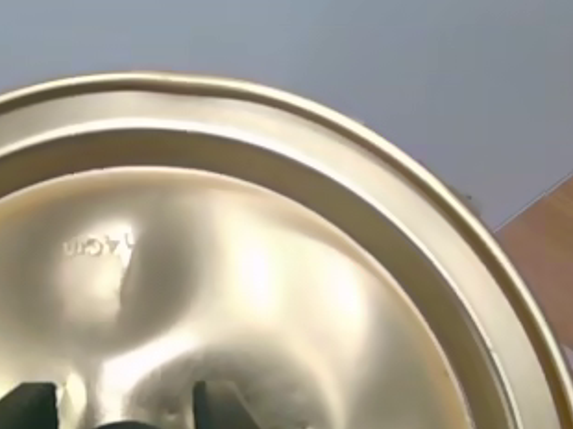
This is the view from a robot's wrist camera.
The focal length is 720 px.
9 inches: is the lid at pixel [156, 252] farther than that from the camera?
no

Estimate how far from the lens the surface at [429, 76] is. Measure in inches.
around 18.6 inches

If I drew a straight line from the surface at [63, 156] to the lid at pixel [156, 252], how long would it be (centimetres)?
around 2.7 centimetres

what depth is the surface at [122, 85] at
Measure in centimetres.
around 14.2 centimetres

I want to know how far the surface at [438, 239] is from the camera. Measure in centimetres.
around 14.3 centimetres

